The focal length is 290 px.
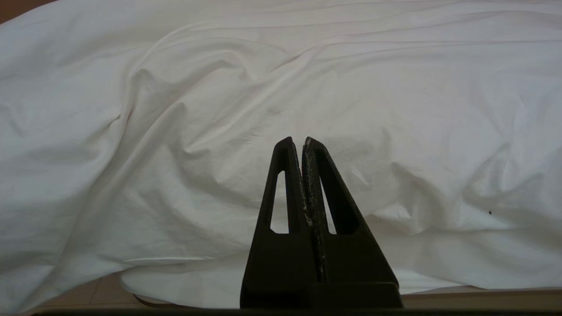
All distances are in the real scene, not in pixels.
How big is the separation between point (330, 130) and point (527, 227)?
1.042 feet

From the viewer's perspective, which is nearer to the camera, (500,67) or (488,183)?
(488,183)

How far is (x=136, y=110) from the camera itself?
31.9cm

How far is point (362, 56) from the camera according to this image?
1.219ft

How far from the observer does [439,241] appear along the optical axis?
1.394 ft

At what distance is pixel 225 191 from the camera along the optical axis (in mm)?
325

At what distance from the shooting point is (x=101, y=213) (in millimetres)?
339

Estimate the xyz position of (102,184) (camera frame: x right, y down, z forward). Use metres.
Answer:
(-0.199, 0.030, 0.320)

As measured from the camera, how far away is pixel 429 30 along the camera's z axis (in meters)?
0.477

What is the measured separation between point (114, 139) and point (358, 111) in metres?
0.267

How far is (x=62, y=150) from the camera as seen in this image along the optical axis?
0.955 ft

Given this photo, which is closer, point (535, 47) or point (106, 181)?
point (106, 181)

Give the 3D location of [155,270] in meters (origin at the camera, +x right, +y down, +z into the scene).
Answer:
(-0.192, 0.173, 0.440)

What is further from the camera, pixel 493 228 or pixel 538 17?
pixel 538 17

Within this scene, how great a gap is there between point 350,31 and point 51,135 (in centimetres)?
42.1

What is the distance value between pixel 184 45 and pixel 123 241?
0.265 m

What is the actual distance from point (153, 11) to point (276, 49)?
196 millimetres

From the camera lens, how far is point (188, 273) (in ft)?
1.441

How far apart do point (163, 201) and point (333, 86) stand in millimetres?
249

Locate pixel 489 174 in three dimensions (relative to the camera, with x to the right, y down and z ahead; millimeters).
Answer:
(225, 17, 309)

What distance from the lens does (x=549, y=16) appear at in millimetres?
572

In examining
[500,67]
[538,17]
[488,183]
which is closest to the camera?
[488,183]

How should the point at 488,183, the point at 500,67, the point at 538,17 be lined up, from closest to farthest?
1. the point at 488,183
2. the point at 500,67
3. the point at 538,17
